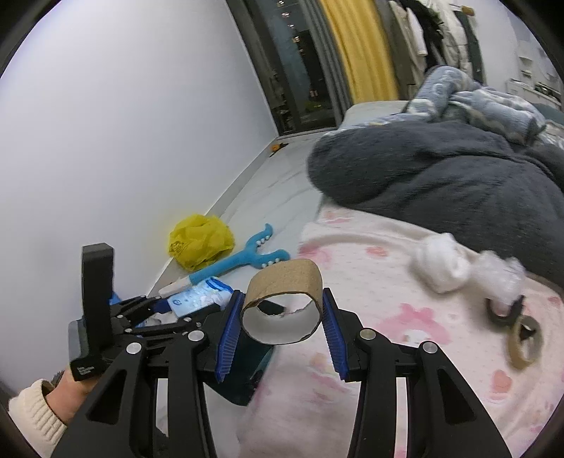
Query: Please report the distance between the lens and the surface at (257, 381).
Result: The surface at (257, 381) appears at a camera distance of 55.1 cm.
Query: The surface at (307, 130) — depth?
Result: From the lens, the surface at (307, 130) is about 211.6 cm away.
Query: Depth of the surface at (223, 89) from the viewer?
Result: The z-distance from the camera to the surface at (223, 89) is 138.0 cm.
